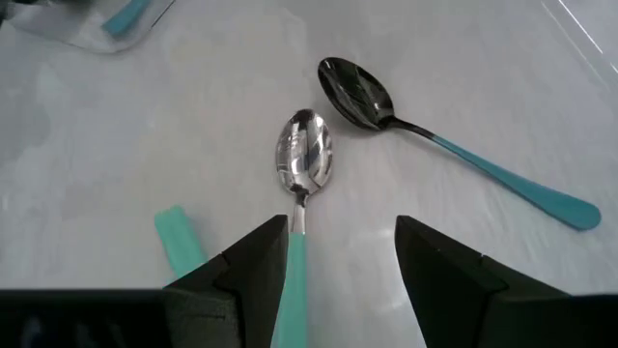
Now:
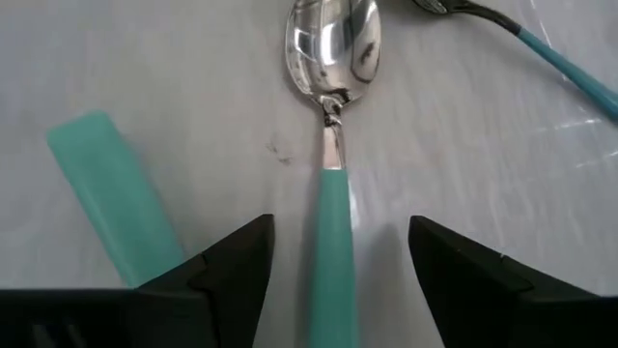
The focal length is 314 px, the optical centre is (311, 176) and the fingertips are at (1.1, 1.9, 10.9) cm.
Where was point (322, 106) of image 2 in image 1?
[297, 195]
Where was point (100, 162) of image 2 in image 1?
[175, 233]
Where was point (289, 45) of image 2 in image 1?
[275, 164]
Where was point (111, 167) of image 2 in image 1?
[180, 235]
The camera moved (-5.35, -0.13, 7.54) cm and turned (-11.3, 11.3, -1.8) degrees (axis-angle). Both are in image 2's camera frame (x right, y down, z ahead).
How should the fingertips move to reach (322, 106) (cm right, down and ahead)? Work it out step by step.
In image 1: (297, 195)
Lens distortion: small
Corrected for the turn = (297, 195) rotated by (11.3, -11.3, 1.8) degrees = (233, 131)
Parallax in x = 233 - 322 = -89 px
Pixels from centre = 233 - 311 = -78 px
Depth = (focal length * move right - pixels from centre * move ahead) / parallax = (314 * (-5.35) - (-78) * 7.54) / (-89) = (-1679.9 - (-588.12)) / (-89) = -1091.78 / (-89) = 12.3 cm
Right of the camera = (x - centre x) * depth / focal length = (322 - 311) * 12.3 / 314 = 0.4 cm
Down from the camera = (y - centre y) * depth / focal length = (106 - 176) * 12.3 / 314 = -2.7 cm
From the fingertips = (right, down, depth) - fingertips = (0.4, -2.7, 12.3) - (1.1, 1.9, 10.9) = (-0.7, -4.6, 1.4) cm
Would closing now pinch that exact spot? no
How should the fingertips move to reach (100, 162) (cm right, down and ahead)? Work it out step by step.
In image 1: (175, 233)
Lens distortion: small
Corrected for the turn = (175, 233) rotated by (11.3, -11.3, 1.8) degrees = (95, 167)
Parallax in x = 95 - 100 = -5 px, too small to triangulate
Depth: about 9.8 cm
Right of the camera = (x - centre x) * depth / focal length = (100 - 311) * 9.8 / 314 = -6.6 cm
Down from the camera = (y - centre y) * depth / focal length = (162 - 176) * 9.8 / 314 = -0.4 cm
From the fingertips = (right, down, depth) - fingertips = (-6.6, -0.4, 9.8) - (1.1, 1.9, 10.9) = (-7.7, -2.3, -1.1) cm
Would closing now pinch that exact spot? no
